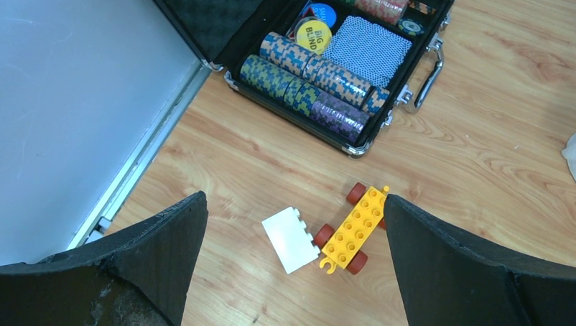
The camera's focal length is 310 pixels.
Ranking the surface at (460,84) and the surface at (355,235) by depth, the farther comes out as the surface at (460,84).
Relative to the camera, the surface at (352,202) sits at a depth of 37 cm.
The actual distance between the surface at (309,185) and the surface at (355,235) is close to 9 cm.
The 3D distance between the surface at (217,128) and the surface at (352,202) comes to 20 cm.
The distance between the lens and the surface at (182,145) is 42 cm.
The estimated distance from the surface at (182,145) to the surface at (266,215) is 15 cm.
